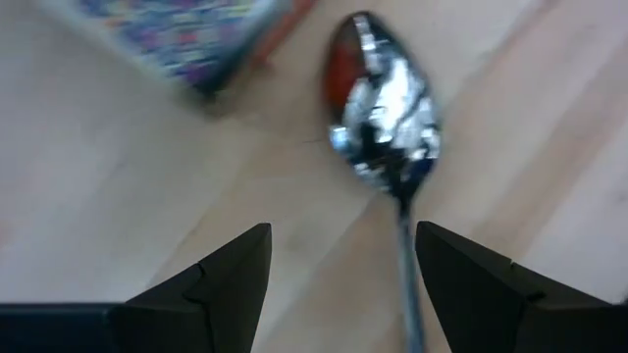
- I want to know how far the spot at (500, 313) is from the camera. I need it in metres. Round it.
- around 0.07 metres
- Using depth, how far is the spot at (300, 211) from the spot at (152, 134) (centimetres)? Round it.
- around 6 centimetres
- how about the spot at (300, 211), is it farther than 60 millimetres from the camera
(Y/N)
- Y
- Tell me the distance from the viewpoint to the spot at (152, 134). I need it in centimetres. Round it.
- around 10 centimetres
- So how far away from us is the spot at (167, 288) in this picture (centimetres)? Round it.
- around 6 centimetres
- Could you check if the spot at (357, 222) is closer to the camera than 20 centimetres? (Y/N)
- Y
